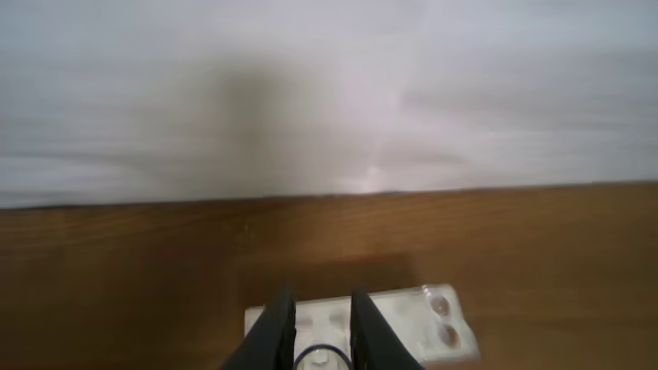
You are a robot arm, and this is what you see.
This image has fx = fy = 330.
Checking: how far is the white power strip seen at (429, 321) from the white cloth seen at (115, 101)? Around 12.4 in.
